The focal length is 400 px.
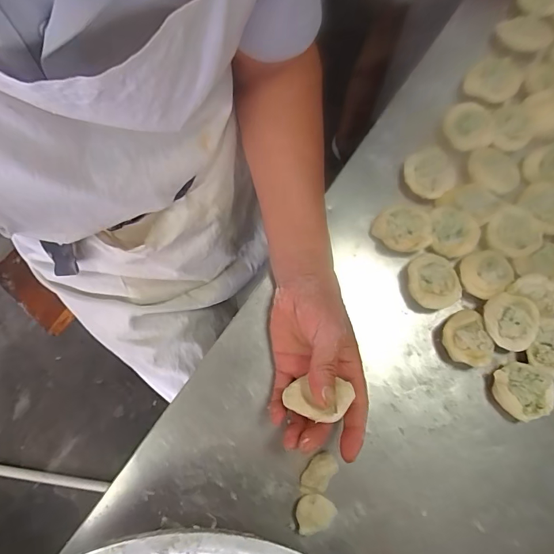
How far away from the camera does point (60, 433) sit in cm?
115.8

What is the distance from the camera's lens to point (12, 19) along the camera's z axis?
0.172 meters

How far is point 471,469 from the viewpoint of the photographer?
0.382m

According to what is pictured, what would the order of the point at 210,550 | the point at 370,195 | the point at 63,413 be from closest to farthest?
1. the point at 210,550
2. the point at 370,195
3. the point at 63,413

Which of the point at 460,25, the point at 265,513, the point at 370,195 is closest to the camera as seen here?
the point at 265,513

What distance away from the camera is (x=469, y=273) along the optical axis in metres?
0.423

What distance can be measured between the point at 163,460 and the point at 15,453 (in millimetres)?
1039

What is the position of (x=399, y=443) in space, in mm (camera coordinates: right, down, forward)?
(119, 162, 392)

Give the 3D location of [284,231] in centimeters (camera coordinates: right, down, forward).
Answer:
(0.7, -4.4, 39.6)

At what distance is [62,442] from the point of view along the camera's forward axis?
3.775 feet

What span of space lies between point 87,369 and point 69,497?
0.345 metres

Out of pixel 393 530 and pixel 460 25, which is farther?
pixel 460 25

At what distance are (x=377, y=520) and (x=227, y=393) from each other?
0.598ft

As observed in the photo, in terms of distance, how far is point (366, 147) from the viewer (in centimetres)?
45.4

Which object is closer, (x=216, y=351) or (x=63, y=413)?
(x=216, y=351)

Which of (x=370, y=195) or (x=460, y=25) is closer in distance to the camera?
(x=370, y=195)

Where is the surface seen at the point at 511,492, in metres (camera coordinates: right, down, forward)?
(0.222, 0.204, 0.381)

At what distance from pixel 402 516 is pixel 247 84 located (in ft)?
1.457

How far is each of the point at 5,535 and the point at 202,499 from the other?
1108 millimetres

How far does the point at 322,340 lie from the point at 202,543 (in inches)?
6.70

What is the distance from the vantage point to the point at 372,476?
38.4 cm

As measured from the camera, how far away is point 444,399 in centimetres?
40.8

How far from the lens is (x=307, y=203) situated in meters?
0.387
